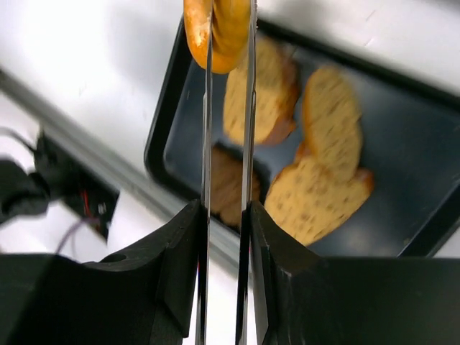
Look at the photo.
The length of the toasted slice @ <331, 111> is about eleven centimetres.
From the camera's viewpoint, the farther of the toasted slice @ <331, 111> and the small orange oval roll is the toasted slice.
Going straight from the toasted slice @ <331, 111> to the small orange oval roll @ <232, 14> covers thirteen centimetres.
